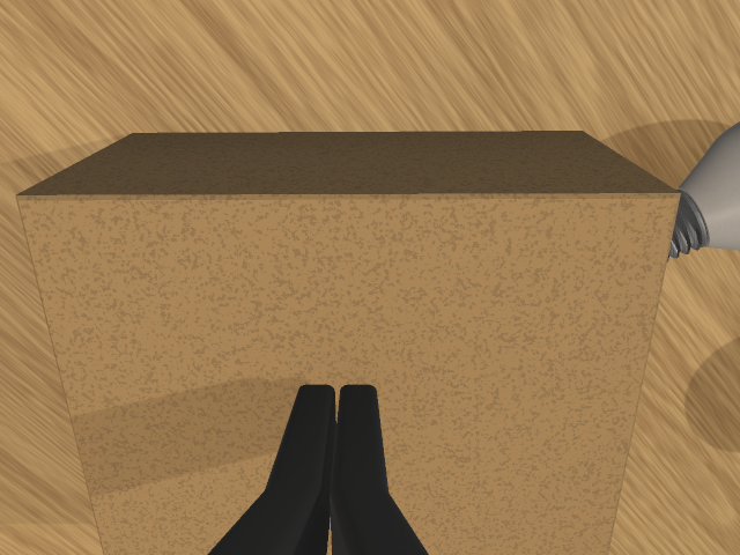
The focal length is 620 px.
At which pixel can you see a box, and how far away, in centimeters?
(354, 286), 12.3 centimeters

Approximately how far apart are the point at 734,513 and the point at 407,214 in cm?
19.4

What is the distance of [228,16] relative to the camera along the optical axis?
0.16 metres

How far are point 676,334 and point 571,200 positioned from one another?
0.350 ft

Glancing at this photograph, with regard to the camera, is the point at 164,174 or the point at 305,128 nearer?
the point at 164,174

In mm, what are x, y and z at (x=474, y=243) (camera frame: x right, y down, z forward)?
(20, -7, 119)

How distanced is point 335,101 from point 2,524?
20.1 centimetres

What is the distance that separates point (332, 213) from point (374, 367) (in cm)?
3.5

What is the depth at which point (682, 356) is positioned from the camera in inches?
7.91

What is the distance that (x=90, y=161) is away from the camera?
0.14m

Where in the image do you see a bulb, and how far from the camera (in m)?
(710, 199), 0.153 m

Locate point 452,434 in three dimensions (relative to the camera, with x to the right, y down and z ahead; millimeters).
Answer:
(18, 35, 137)

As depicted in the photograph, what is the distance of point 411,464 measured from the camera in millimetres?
141

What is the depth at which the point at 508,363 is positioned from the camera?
0.13 meters

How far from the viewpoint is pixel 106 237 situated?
0.12 m

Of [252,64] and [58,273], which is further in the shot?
[252,64]

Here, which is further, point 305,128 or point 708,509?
point 708,509

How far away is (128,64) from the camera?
167 millimetres

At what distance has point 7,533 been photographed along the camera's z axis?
0.24m
